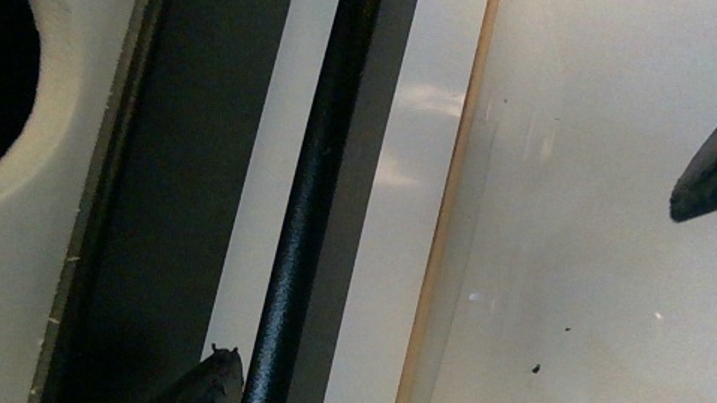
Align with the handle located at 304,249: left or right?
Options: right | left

left

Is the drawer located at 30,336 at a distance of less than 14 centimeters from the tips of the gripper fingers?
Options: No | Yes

Yes

